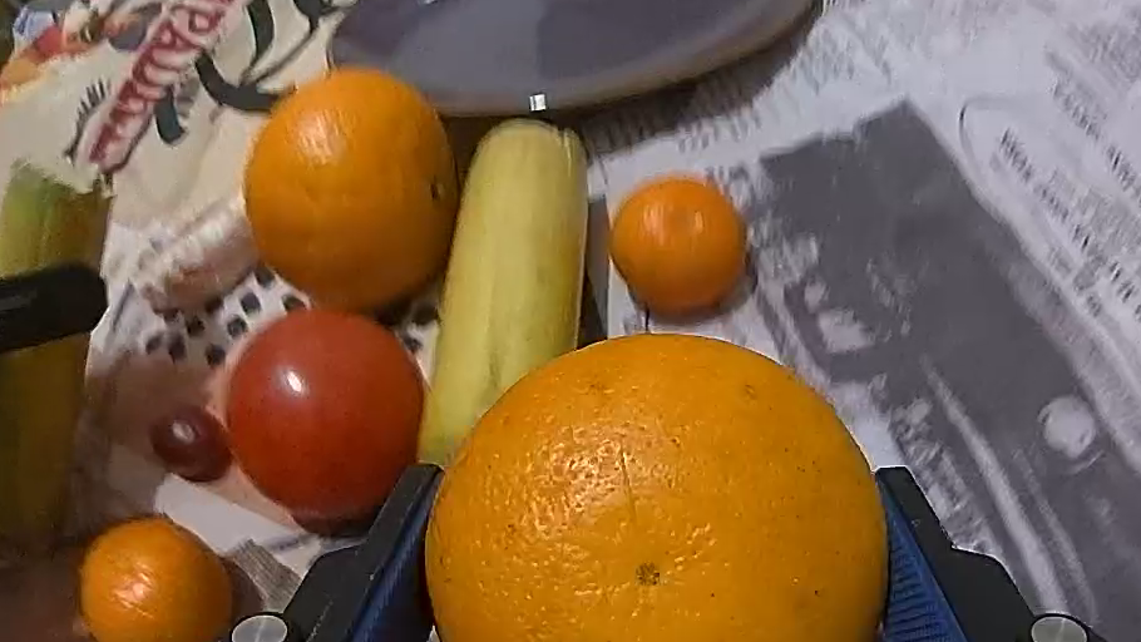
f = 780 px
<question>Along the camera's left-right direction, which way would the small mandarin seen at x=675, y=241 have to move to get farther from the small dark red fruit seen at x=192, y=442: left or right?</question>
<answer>right</answer>
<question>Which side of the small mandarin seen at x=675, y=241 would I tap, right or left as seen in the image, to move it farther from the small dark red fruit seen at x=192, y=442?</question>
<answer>left</answer>
